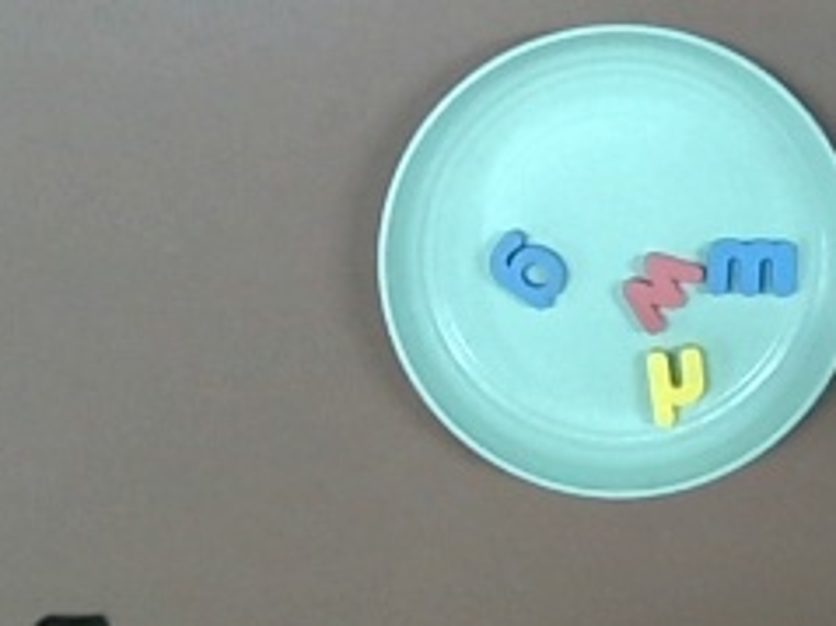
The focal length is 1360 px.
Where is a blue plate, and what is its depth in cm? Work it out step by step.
Position in the image: (617, 222)
Edge pixels: (620, 26), (620, 494)
Apparent size = 494 - 26 = 468 px
Physical size ≈ 19.8 cm
Depth = focal length * physical size / apparent size = 1360 * 19.8 / 468 = 57.5 cm
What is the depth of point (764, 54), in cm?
57.3
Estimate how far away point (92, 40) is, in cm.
57.2
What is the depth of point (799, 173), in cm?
56.7
